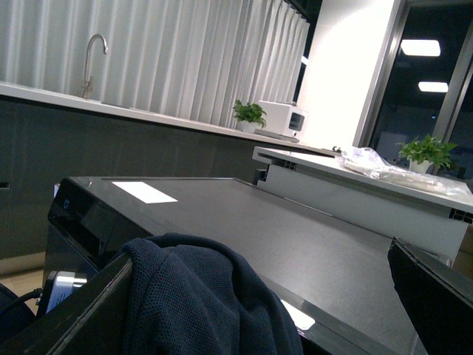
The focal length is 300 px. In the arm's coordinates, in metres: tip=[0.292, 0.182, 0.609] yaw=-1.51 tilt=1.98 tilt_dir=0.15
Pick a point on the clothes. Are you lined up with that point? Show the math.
Clothes: at (199, 303)
Where the gripper would land if it went straight down: below the picture
Error right in the picture ≈ -0.016 m
Error up in the picture ≈ -0.012 m (as if seen from straight overhead; perspective puts the point's pixel above the landing spot)
Picture right, in the arm's axes = (cos(yaw), sin(yaw)) = (cos(-1.51), sin(-1.51)) = (0.061, -0.998)
Picture up, in the arm's axes = (-sin(yaw), cos(yaw)) = (0.998, 0.061)
Move = error right × picture right + error up × picture up = -0.016 × (0.061, -0.998) + (-0.012) × (0.998, 0.061) = (-0.013, 0.015) m
Goal = tip + move = (0.292, 0.182) + (-0.013, 0.015) = (0.279, 0.197) m
Distance to move = √((-0.013)² + 0.015²) = 0.01985 m
Lined up (within 0.02 m)? 0.01985 < 0.02, so yes
